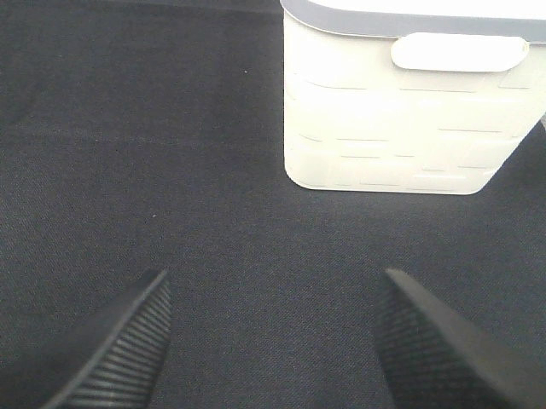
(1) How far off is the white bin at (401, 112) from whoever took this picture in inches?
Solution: ~11.4 in
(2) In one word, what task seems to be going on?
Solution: Unclear
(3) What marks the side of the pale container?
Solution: short horizontal lines
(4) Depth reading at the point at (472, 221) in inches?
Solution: ~14.2 in
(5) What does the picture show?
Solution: A cream-coloured container with a grey rim sits on a dark fabric-like surface, with two dark ribbed gripper fingers in the foreground.
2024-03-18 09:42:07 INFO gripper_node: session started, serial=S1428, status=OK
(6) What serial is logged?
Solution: S1428
